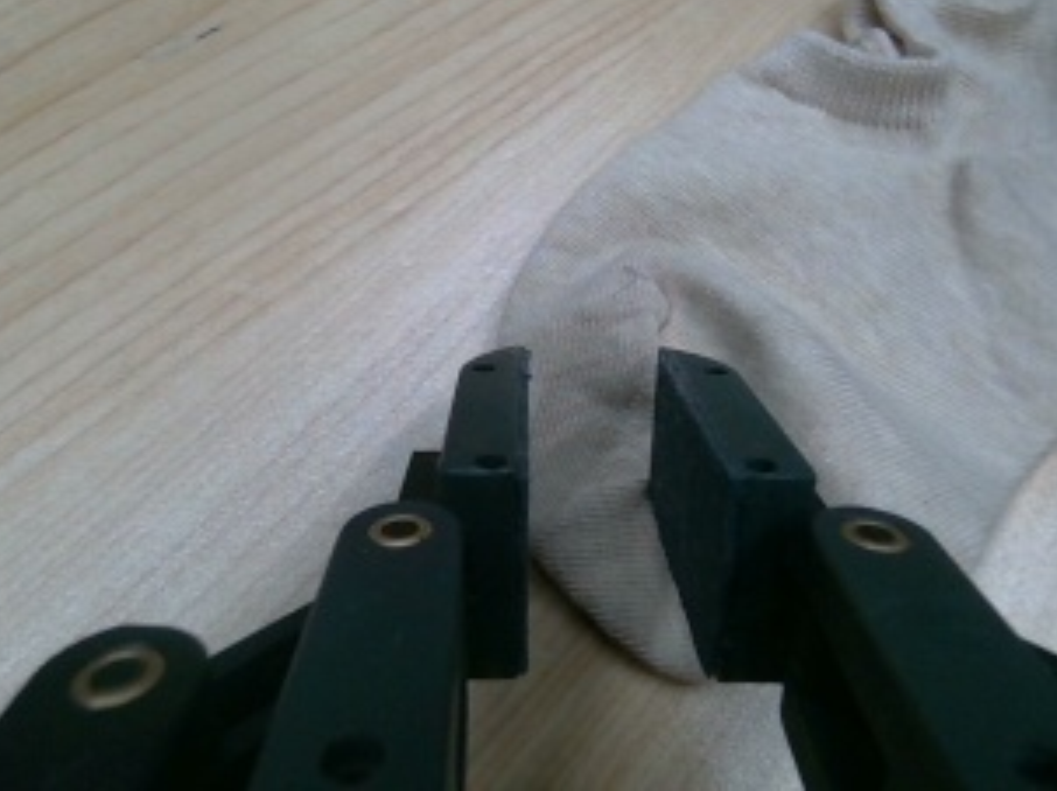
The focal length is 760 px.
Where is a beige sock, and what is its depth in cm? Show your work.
Position in the image: (890, 229)
Endpoints: (696, 101), (1005, 504)
Apparent size = √((1005 − 696)² + (504 − 101)²) = 508 px
Physical size ≈ 9.3 cm
Depth = focal length × physical size ÷ apparent size = 760 × 9.3 ÷ 508 = 13.9 cm
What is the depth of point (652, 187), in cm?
14.0
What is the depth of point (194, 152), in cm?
14.2
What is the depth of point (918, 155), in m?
0.149
